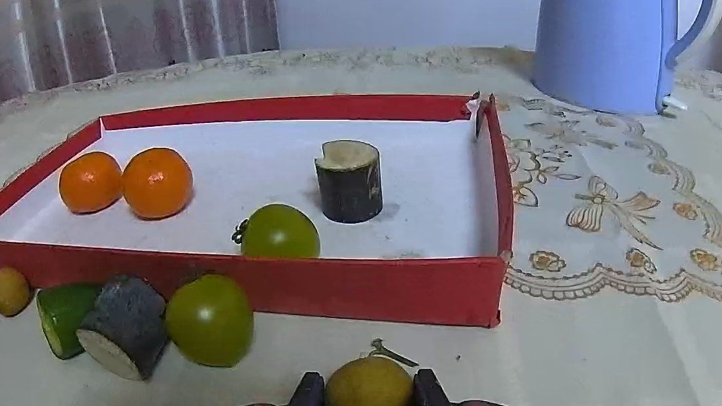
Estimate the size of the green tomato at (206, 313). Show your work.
Real span ≈ 3.6 cm
Endpoints: (190, 282), (233, 365)
Span in pixels = sqrt((233 - 190)^2 + (365 - 282)^2) = 93 px
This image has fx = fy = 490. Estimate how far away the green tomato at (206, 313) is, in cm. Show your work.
Distance = focal length * real span / span in pixels = 490 * 3.6 / 93 = 19.0 cm
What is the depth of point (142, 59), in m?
1.014
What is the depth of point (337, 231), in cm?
26.3
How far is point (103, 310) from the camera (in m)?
0.168
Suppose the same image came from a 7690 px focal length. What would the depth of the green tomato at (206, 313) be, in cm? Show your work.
Distance = focal length * real span / span in pixels = 7690 * 3.6 / 93 = 297.7 cm
